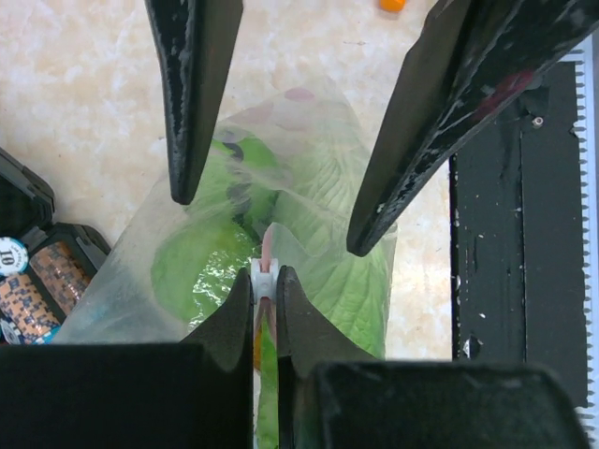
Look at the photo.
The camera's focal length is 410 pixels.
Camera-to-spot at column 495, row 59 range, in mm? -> Roughly 77 mm
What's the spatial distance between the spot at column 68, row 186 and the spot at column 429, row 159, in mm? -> Roughly 455 mm
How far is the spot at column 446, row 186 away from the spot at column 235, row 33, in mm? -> Roughly 345 mm
